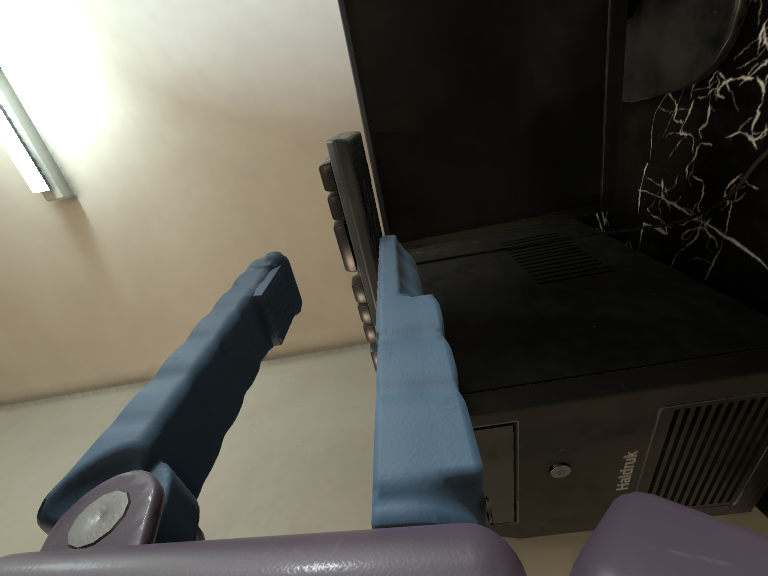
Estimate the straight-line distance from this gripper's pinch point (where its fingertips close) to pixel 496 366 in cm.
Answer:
16.3

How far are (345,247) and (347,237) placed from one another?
16mm

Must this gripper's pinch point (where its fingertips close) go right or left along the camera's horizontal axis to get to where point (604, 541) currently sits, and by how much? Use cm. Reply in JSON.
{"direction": "right", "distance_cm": 4.6}

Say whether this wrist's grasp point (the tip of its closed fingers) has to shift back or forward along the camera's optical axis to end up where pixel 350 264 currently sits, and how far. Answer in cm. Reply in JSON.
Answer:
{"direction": "forward", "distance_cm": 3.2}

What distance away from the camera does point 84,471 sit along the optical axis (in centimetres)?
7.8

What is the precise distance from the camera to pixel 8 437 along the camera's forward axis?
771 mm

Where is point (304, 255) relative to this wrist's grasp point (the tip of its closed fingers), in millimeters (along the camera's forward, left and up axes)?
(542, 183, 61)

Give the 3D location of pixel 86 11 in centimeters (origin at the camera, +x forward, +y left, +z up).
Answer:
(55.3, 51.7, 48.1)

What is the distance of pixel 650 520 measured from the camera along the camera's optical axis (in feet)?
0.22

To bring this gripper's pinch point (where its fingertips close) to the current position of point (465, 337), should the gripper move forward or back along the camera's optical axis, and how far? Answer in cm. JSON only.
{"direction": "forward", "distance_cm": 13.3}

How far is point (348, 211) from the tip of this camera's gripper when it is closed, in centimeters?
3.9

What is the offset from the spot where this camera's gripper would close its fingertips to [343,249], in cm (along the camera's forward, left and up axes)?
(2.7, 2.7, 1.2)

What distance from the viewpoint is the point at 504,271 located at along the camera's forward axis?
43.3 cm

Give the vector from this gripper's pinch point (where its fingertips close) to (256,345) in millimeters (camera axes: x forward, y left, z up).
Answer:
(-45, 59, -42)

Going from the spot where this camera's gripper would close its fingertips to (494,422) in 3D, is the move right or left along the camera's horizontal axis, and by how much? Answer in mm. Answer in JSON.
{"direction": "right", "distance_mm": 89}

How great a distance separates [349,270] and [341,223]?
35 millimetres

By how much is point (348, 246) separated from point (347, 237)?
1.6cm

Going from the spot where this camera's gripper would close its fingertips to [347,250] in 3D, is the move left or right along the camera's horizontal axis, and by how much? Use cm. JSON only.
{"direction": "left", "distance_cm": 2.5}

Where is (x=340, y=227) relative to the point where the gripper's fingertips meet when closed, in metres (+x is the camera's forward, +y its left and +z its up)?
(0.018, 0.028, 0.026)

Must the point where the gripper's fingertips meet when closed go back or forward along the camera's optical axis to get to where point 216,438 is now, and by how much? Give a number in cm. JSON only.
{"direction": "back", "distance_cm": 8.2}
